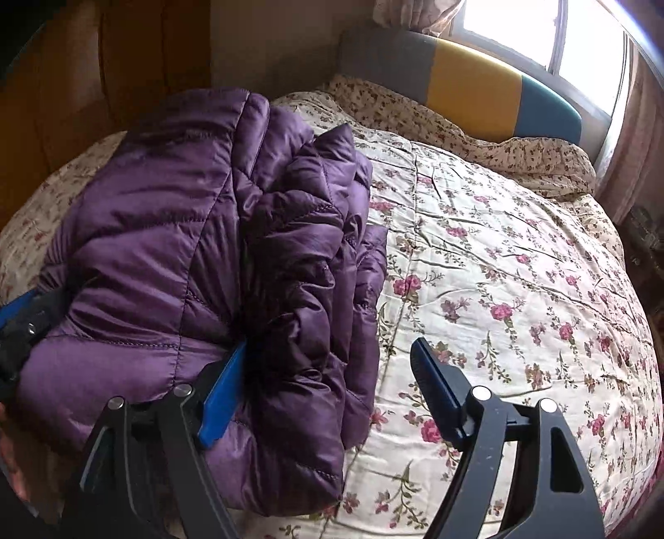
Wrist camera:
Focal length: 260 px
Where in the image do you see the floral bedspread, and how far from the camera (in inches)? column 518, row 270, 9 in
